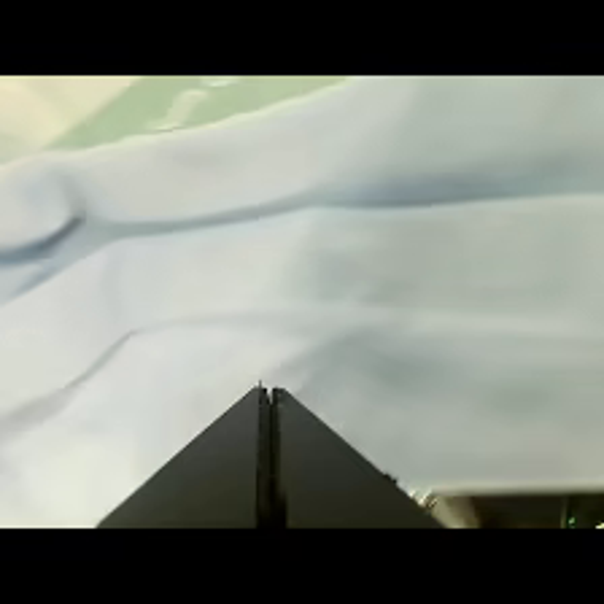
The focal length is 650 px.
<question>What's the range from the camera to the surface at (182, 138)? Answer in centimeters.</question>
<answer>About 26.4 cm.</answer>
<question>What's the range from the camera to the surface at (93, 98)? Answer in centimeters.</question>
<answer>About 23.4 cm.</answer>
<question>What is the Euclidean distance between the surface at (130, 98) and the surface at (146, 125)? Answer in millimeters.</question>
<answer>approx 12 mm</answer>
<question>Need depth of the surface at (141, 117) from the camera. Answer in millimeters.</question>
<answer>Approximately 250 mm.</answer>
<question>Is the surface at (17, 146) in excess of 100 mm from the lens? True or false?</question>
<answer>True.</answer>
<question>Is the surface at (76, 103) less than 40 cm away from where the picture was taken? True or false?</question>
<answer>True.</answer>
